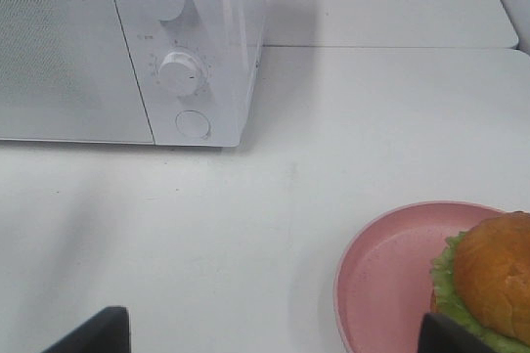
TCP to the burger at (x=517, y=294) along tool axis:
12.8 centimetres
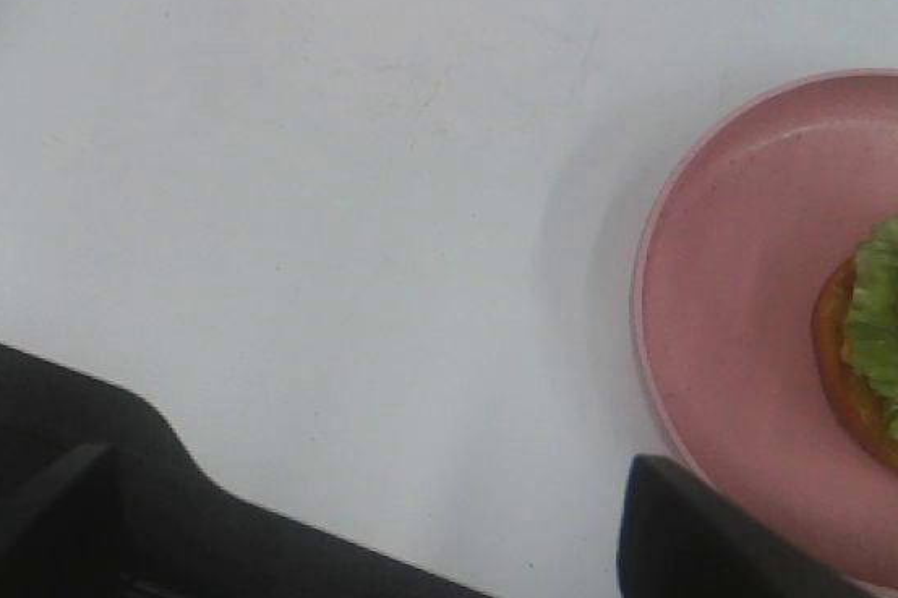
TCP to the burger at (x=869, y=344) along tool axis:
15.6 centimetres
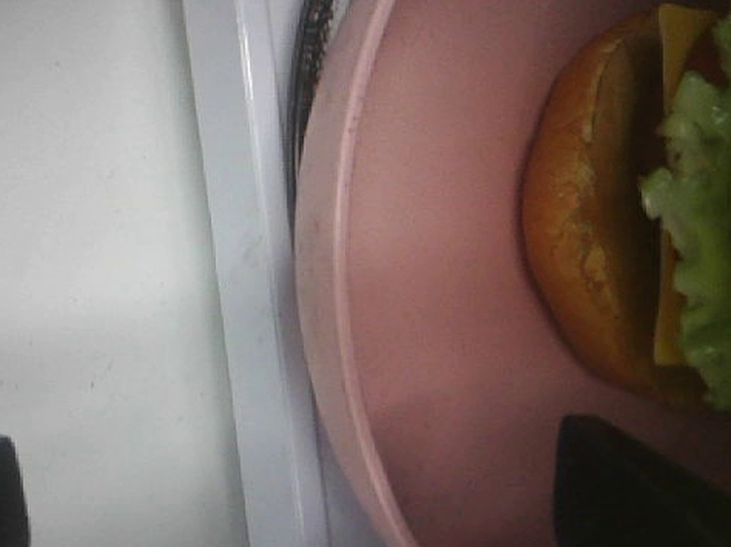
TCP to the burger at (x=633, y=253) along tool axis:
7.1 centimetres
